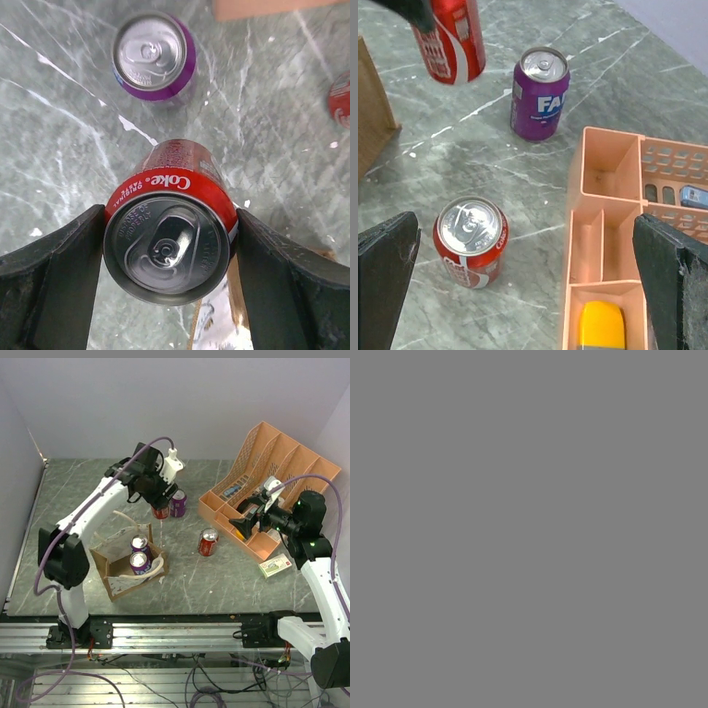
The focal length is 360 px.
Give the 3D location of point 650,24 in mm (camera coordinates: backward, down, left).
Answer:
(-617, -258, -201)

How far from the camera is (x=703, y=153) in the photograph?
413 millimetres

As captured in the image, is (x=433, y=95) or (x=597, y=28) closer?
(x=433, y=95)

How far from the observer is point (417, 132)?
18.74 inches

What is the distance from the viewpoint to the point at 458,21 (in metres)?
0.320

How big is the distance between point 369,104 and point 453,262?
0.224 metres

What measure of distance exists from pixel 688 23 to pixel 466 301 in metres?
0.518

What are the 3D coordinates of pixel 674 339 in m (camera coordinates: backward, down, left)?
(-0.106, 0.049, -0.042)

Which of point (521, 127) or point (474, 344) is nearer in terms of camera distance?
point (474, 344)

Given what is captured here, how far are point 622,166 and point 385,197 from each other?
0.938ft

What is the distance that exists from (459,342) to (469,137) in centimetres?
24.6

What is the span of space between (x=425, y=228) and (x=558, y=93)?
0.708ft

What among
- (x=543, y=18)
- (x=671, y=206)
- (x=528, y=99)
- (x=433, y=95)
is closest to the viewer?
(x=671, y=206)

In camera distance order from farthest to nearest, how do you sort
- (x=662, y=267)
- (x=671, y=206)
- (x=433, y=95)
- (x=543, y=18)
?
(x=543, y=18)
(x=433, y=95)
(x=671, y=206)
(x=662, y=267)

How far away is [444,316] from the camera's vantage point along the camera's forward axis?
0.376 m

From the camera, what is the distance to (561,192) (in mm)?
458

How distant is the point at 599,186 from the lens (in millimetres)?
464

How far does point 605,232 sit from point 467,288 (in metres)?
0.169

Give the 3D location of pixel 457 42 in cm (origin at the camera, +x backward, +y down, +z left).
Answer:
(-33.6, -12.3, 7.0)

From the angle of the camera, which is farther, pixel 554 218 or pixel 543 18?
pixel 543 18

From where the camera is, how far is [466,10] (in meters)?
0.319

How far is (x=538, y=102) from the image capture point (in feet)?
1.340

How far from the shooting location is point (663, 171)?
18.10 inches
